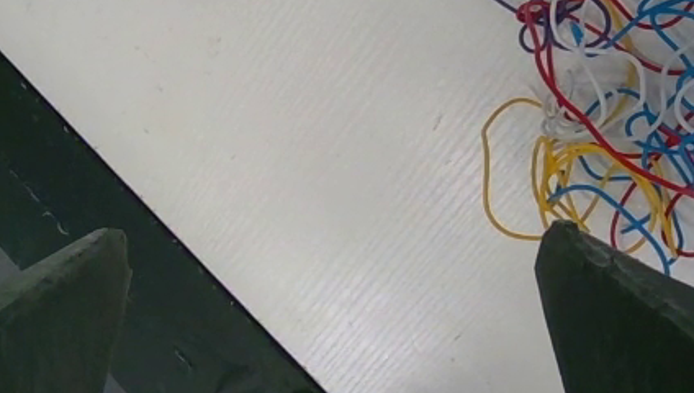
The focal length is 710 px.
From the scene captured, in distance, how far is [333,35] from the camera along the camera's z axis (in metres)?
0.344

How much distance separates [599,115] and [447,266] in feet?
0.341

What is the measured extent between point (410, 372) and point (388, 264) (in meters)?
0.061

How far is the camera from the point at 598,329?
0.387 ft

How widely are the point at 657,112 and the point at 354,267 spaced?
169 millimetres

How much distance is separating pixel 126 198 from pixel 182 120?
75 mm

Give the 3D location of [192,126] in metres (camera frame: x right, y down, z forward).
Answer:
(-0.089, -0.040, 0.402)

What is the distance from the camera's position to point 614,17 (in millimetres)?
281

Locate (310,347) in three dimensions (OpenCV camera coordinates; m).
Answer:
(-0.021, 0.086, 0.407)

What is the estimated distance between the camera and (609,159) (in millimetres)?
299

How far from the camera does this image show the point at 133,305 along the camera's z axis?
1.546 ft

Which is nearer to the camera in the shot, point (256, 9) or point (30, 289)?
point (30, 289)

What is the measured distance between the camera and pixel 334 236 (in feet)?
1.239

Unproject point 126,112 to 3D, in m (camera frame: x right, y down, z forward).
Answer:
(-0.133, -0.051, 0.423)

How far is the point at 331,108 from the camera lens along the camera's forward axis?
35.6cm

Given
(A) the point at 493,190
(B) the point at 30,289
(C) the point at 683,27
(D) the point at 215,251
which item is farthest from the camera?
(D) the point at 215,251

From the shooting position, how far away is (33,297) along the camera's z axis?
10.4 centimetres

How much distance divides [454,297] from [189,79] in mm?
187

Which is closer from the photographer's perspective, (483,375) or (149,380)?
(483,375)

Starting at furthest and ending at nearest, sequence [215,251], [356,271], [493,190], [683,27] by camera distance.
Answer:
1. [215,251]
2. [356,271]
3. [493,190]
4. [683,27]

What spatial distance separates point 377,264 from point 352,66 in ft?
0.338

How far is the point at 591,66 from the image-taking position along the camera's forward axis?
0.291 m

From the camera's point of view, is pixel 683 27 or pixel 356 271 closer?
pixel 683 27
